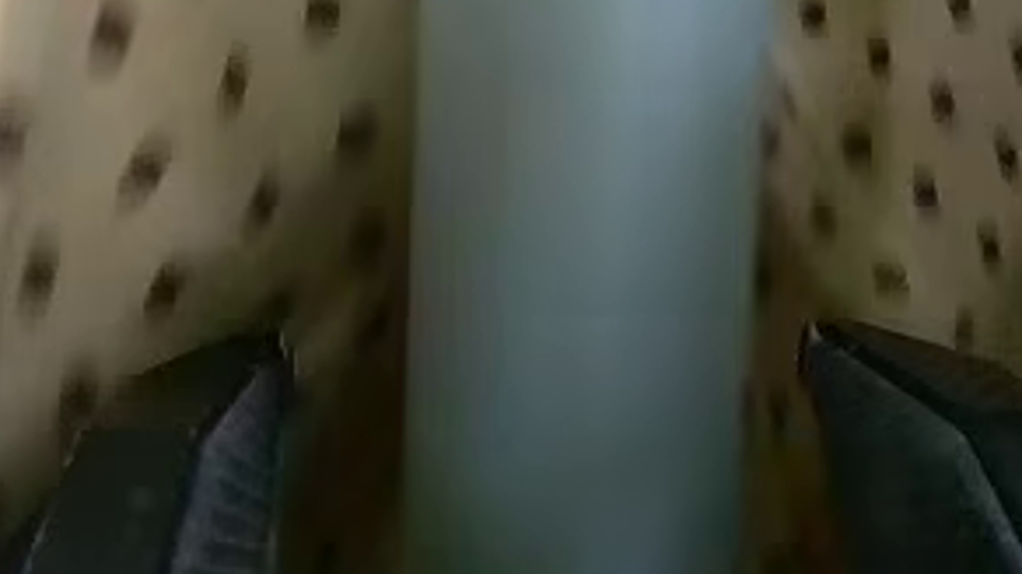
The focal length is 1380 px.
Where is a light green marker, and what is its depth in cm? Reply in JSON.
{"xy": [579, 302], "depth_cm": 8.8}
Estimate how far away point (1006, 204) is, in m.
0.102
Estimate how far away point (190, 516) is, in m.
0.068
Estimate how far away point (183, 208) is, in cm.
9.1
